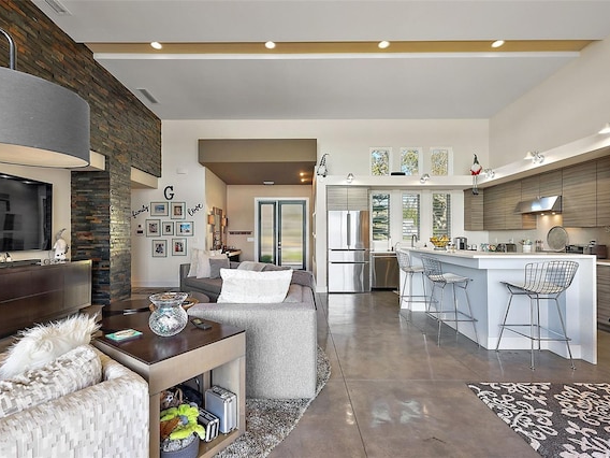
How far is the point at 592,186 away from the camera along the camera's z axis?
4198 mm

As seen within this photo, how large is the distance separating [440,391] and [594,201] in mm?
3828

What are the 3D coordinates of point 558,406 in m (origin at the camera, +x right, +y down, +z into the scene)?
(1.78, 1.24, 2.12)

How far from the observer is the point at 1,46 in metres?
2.94

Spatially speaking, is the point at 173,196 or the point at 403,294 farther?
the point at 173,196

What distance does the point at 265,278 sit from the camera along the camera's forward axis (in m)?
2.43

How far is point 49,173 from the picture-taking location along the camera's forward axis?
420cm

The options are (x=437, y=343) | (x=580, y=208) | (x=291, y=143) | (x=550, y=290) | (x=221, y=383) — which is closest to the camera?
(x=221, y=383)

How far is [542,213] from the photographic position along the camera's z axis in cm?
526

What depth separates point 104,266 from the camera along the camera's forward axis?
458cm

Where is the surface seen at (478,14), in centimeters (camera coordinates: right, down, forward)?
(192, -237, 335)

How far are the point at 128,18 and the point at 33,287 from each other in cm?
330

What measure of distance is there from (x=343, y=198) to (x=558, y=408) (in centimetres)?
464

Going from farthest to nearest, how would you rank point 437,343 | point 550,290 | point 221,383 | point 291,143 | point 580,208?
point 291,143
point 580,208
point 437,343
point 550,290
point 221,383

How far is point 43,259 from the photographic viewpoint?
4.02m

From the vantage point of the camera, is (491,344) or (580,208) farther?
(580,208)

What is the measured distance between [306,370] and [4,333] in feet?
11.0

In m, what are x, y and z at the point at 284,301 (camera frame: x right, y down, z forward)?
(-0.17, 0.58, 2.38)

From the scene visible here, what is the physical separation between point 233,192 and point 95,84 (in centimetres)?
496

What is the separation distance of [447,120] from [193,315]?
6.66 m

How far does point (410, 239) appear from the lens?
6.74m

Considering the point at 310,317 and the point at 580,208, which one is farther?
the point at 580,208

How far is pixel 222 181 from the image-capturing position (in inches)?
331
